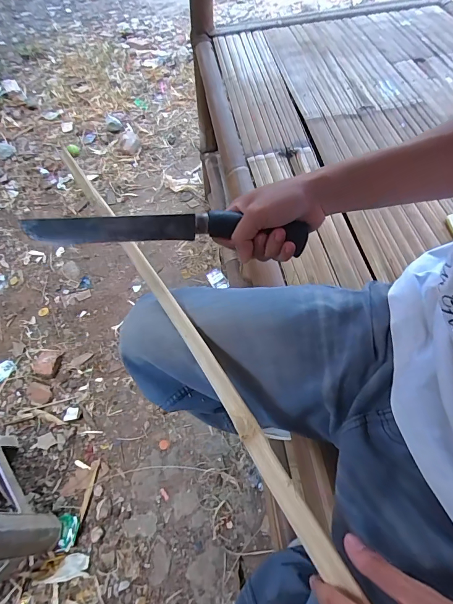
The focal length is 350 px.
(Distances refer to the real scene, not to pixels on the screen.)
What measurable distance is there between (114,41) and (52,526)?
8.901ft

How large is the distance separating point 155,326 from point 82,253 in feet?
3.742

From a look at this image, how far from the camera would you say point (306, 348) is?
15.99 inches

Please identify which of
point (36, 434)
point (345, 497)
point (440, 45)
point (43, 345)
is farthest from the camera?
point (43, 345)

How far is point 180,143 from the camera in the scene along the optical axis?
171.8 cm

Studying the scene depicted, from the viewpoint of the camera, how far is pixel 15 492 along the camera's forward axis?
0.960 m

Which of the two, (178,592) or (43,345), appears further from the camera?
(43,345)

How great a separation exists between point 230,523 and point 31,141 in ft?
6.446

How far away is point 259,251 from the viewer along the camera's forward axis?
1.189 feet

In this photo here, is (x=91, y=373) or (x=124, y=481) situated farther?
(x=91, y=373)

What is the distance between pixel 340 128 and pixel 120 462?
1068mm

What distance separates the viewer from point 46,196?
1.646 m

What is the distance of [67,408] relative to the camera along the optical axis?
1149 mm

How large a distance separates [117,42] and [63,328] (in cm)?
208.4

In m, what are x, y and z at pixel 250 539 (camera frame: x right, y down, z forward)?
(0.062, 0.608, 0.936)

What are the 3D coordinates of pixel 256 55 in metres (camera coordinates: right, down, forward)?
(0.079, -0.654, 0.895)

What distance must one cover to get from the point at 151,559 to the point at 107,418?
0.396 m

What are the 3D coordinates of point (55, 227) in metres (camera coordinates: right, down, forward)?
(-0.178, -0.078, 0.361)

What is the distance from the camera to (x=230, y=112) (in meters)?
0.798

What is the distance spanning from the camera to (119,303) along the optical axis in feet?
4.400

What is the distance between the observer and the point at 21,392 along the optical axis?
1.191 metres

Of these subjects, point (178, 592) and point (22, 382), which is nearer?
point (178, 592)

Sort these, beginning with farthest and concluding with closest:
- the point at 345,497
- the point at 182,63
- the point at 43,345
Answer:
1. the point at 182,63
2. the point at 43,345
3. the point at 345,497
